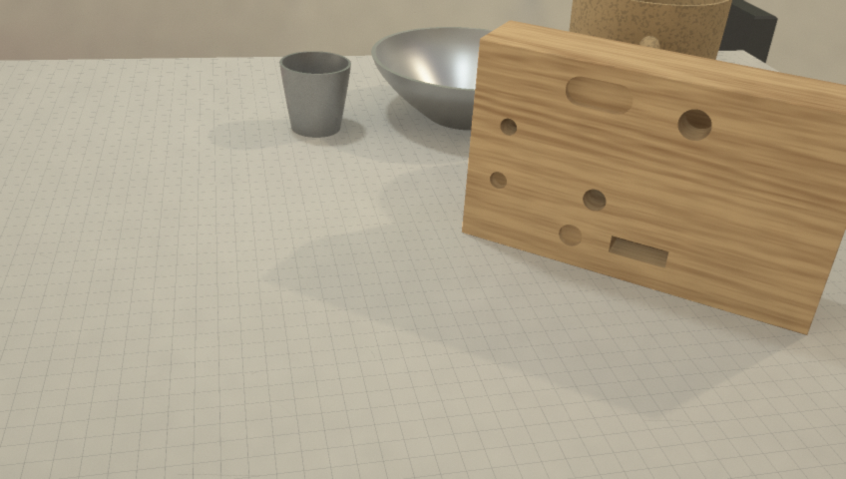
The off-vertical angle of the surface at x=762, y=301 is 0°.
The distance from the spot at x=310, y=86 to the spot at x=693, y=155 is 24.9 centimetres.
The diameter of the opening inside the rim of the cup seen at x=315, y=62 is 4.2 centimetres.
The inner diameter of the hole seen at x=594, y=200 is 1.2 centimetres.
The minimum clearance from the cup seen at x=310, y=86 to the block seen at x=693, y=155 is 12.3 centimetres.
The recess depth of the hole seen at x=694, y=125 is 1.6 centimetres.
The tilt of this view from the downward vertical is 60°.
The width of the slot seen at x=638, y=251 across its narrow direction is 0.9 centimetres.
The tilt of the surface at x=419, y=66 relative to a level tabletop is 45°.
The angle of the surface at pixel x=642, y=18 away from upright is 1°.
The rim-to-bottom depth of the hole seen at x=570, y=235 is 0.3 centimetres.
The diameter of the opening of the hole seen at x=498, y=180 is 0.9 centimetres.
